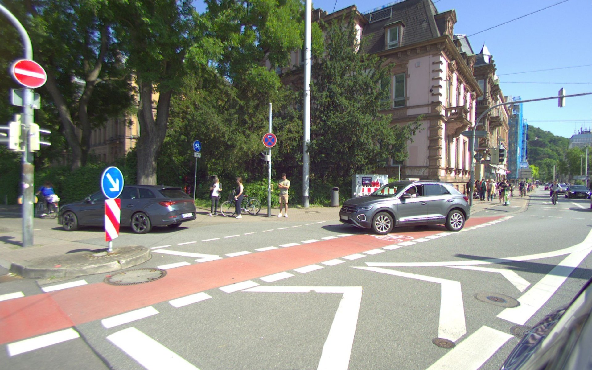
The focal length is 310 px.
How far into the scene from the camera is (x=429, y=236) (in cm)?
851

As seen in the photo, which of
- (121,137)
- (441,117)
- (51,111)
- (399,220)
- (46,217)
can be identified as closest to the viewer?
(399,220)

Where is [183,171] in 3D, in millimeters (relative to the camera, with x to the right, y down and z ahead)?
(-6840, -587, 19362)

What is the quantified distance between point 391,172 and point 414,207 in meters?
12.9

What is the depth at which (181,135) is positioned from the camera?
3118cm

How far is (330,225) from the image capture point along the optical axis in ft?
35.5

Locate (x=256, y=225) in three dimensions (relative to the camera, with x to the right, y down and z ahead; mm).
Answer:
(-1285, 1540, 11086)

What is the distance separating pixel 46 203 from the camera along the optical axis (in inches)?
565

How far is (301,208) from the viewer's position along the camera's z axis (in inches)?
622

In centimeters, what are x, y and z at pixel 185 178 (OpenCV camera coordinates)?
(-761, -21, 2193)

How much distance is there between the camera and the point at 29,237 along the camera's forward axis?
28.7ft

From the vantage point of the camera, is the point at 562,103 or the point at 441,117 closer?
the point at 562,103

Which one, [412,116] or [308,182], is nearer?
[308,182]

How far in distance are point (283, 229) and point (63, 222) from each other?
7.05m

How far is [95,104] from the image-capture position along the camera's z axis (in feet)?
76.7

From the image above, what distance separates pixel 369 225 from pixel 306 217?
4.62m

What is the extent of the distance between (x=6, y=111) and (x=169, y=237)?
16.6m

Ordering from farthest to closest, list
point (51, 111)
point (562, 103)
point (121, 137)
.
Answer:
point (121, 137) → point (51, 111) → point (562, 103)

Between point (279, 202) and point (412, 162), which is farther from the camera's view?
point (412, 162)

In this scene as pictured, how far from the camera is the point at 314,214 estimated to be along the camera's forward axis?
1385 cm

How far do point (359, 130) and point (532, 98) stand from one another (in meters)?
9.60

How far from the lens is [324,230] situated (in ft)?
31.9

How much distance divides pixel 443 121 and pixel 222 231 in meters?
16.4
